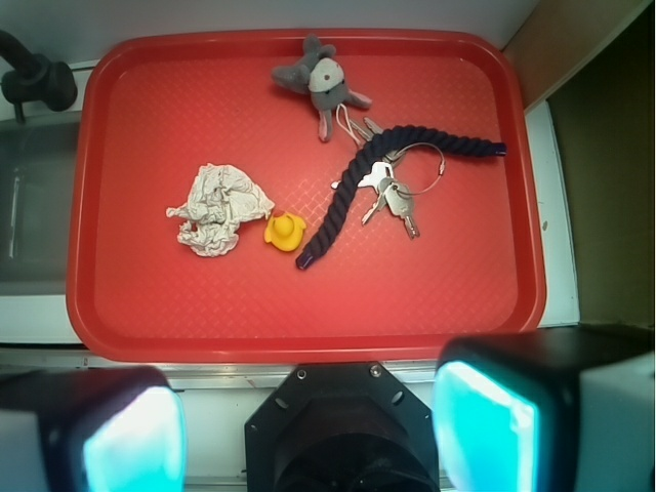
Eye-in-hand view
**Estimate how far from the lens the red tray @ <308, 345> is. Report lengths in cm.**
27.4 centimetres

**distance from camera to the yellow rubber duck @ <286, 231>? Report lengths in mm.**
278 millimetres

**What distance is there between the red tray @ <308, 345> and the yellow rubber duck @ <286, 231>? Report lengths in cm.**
9.5 centimetres

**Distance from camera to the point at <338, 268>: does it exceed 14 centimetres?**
yes

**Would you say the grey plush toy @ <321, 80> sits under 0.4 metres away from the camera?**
yes

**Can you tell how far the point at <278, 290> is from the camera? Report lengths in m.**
0.289 metres

